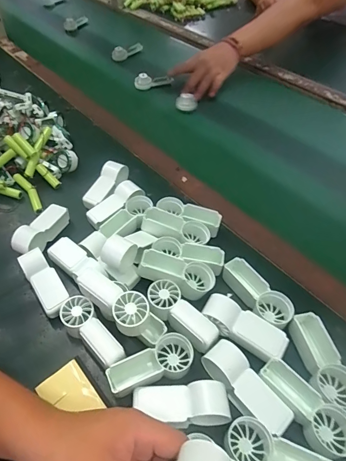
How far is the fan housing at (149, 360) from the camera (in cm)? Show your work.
Edges: (111, 392), (192, 345)
Physical size ≈ 10.1 cm
Size in pixels = sqrt((192 - 111)^2 + (392 - 345)^2) = 94 px
Focal length ≈ 330 px
Depth = focal length * physical size / size in pixels = 330 * 10.1 / 94 = 35.5 cm
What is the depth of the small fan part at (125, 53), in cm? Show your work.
Edges: (111, 54), (142, 49)
Physical size ≈ 8.7 cm
Size in pixels = sqrt((142 - 111)^2 + (54 - 49)^2) = 31 px
Depth = focal length * physical size / size in pixels = 330 * 8.7 / 31 = 92.6 cm
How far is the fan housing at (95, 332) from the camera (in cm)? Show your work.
Edges: (67, 298), (112, 364)
Physical size ≈ 9.2 cm
Size in pixels = sqrt((112 - 67)^2 + (364 - 298)^2) = 80 px
Depth = focal length * physical size / size in pixels = 330 * 9.2 / 80 = 37.9 cm
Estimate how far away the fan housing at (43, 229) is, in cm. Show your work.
Edges: (12, 249), (68, 210)
Physical size ≈ 9.8 cm
Size in pixels = sqrt((68 - 12)^2 + (249 - 210)^2) = 68 px
Depth = focal length * physical size / size in pixels = 330 * 9.8 / 68 = 47.6 cm
